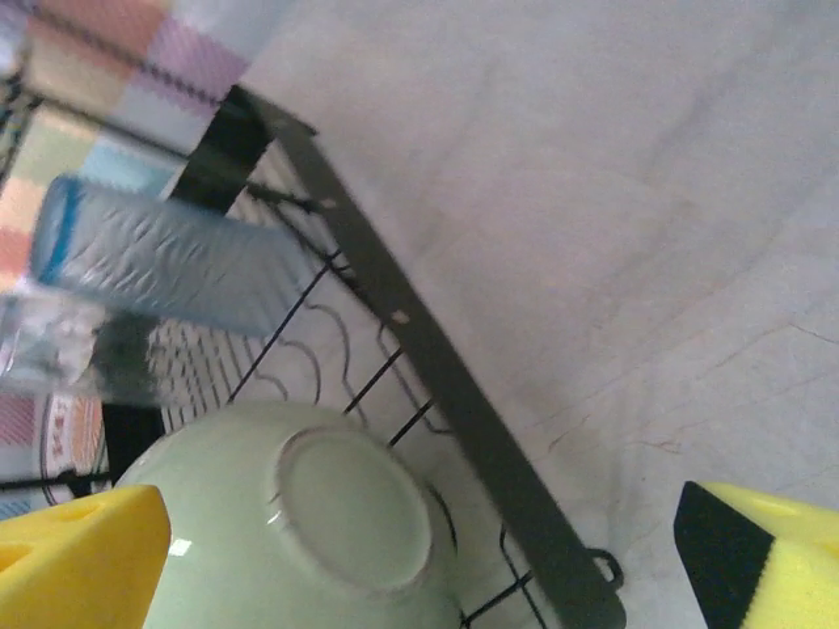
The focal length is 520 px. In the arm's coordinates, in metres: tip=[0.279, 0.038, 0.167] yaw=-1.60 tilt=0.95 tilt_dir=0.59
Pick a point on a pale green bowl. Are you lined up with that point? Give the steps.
Pale green bowl: at (295, 526)
Where the gripper would land, going straight down: (664, 476)
Error right in the picture: about -0.089 m
Error up in the picture: about -0.013 m
Picture right, in the arm's axes = (cos(yaw), sin(yaw)) = (cos(-1.60), sin(-1.60)) = (-0.029, -1.000)
Picture up, in the arm's axes = (-sin(yaw), cos(yaw)) = (1.000, -0.029)
Move = error right * picture right + error up * picture up = -0.089 * (-0.029, -1.000) + (-0.013) * (1.000, -0.029) = (-0.010, 0.089) m
Goal = tip + move = (0.279, 0.038) + (-0.010, 0.089) = (0.269, 0.127) m
Distance to move = sqrt((-0.010)^2 + 0.089^2) = 0.090 m
Lined up (within 0.02 m)? 0.090 >= 0.02, so no
